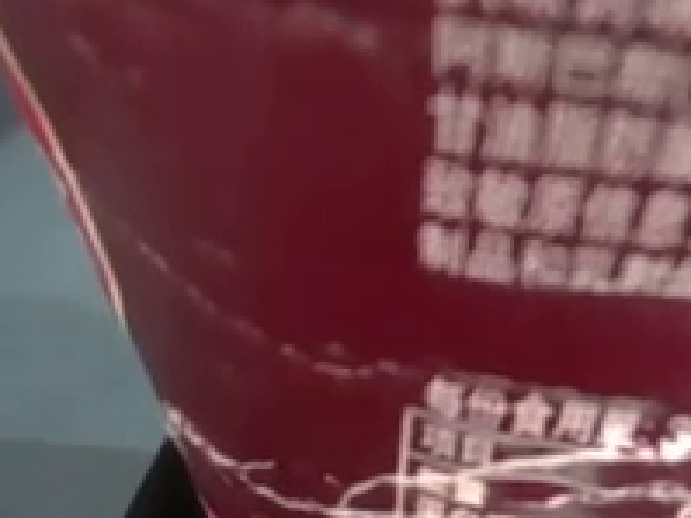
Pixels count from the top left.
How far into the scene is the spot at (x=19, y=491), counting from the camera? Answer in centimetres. 21.9 centimetres
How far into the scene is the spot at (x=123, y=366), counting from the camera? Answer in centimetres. 24.1 centimetres
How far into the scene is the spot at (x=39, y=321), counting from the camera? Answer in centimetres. 24.5 centimetres
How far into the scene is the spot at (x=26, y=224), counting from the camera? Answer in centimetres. 26.2 centimetres
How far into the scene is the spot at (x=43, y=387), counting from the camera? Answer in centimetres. 23.5 centimetres
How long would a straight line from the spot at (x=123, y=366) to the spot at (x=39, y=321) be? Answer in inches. 0.8 inches
